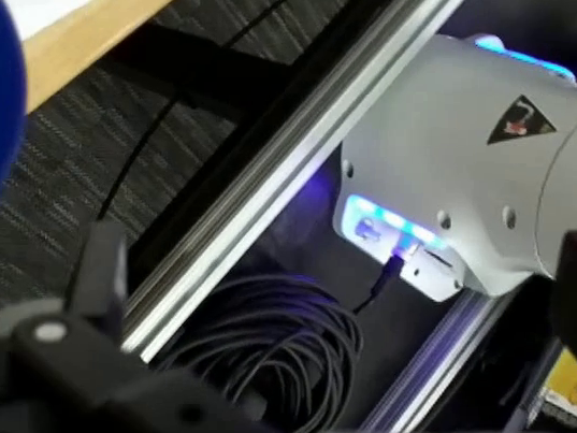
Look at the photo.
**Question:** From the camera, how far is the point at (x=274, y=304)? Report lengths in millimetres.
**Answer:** Maybe 521 mm.

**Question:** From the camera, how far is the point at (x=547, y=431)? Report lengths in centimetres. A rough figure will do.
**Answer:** That's 89 cm.

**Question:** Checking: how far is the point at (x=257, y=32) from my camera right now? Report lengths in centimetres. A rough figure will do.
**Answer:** It's roughly 176 cm from the lens.

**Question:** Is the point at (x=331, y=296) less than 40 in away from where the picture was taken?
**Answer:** yep

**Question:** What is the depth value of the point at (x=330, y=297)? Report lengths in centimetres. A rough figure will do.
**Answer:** Depth: 55 cm.

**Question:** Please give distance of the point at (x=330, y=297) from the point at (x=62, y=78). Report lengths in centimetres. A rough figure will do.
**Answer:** Approximately 24 cm.

